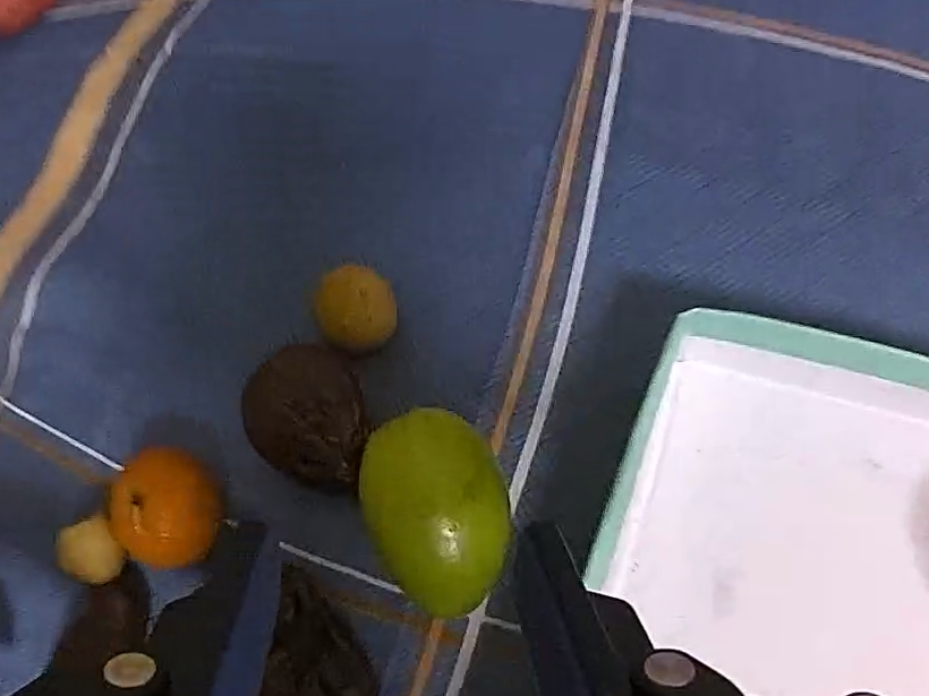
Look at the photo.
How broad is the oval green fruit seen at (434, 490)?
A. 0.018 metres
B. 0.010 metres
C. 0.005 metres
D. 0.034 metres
D
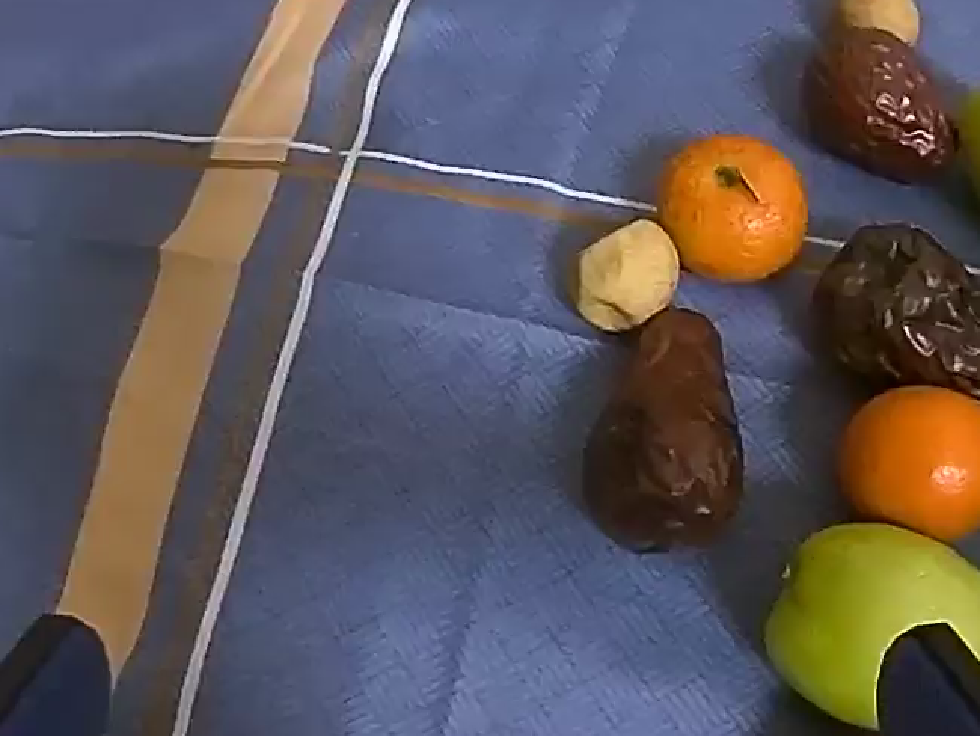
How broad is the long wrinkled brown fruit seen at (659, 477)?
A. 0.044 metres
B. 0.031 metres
B
